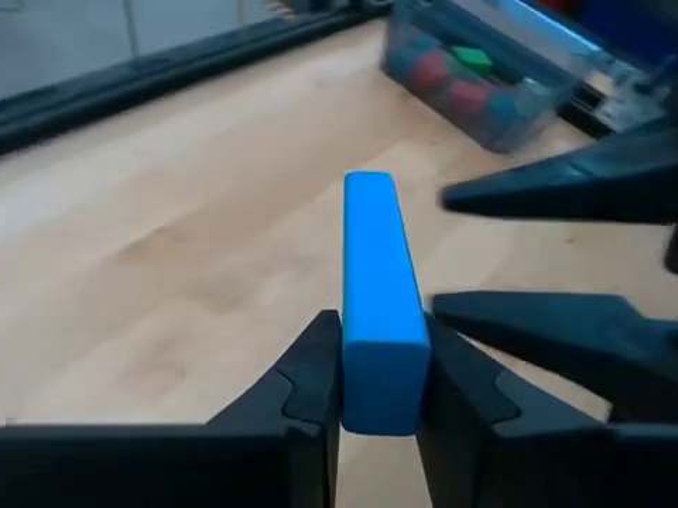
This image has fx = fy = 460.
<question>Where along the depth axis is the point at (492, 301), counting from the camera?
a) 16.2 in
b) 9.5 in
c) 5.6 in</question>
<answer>c)</answer>
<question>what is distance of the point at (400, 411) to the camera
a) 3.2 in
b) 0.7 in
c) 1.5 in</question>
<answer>a)</answer>
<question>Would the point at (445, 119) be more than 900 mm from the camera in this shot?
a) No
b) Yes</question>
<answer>a)</answer>
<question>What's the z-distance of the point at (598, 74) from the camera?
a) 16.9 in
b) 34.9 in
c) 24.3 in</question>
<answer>c)</answer>
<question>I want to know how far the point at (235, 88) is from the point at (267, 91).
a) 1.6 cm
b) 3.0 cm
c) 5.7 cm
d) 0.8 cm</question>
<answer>b)</answer>
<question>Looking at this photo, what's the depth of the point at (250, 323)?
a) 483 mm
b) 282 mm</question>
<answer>b)</answer>
